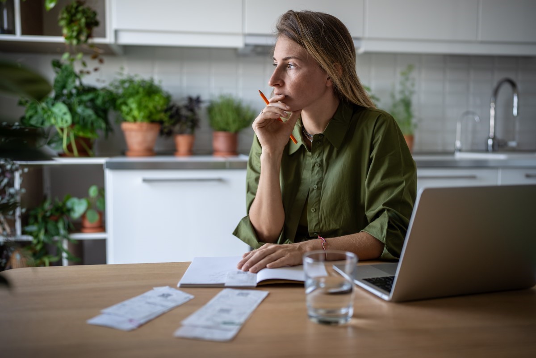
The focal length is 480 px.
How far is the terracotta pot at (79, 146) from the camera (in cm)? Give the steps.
Opposite edges: (59, 153), (91, 153)
Physical size ≈ 17.9 cm
Size in the image = 91 − 59 = 32 px
Distance = focal length × physical size / size in the image = 480 × 17.9 / 32 = 268.5 cm
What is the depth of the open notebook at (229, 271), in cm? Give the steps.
Opposite edges: (184, 272), (303, 272)
Physical size ≈ 24.3 cm
Size in the image = 303 − 184 = 119 px
Distance = focal length × physical size / size in the image = 480 × 24.3 / 119 = 98.0 cm
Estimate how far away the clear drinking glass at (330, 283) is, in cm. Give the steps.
Opposite edges: (330, 250), (330, 323)
Physical size ≈ 11.4 cm
Size in the image = 323 − 250 = 73 px
Distance = focal length × physical size / size in the image = 480 × 11.4 / 73 = 75.0 cm
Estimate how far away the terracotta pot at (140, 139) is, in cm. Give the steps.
Opposite edges: (121, 127), (160, 127)
Physical size ≈ 22.0 cm
Size in the image = 160 − 121 = 39 px
Distance = focal length × physical size / size in the image = 480 × 22.0 / 39 = 270.8 cm
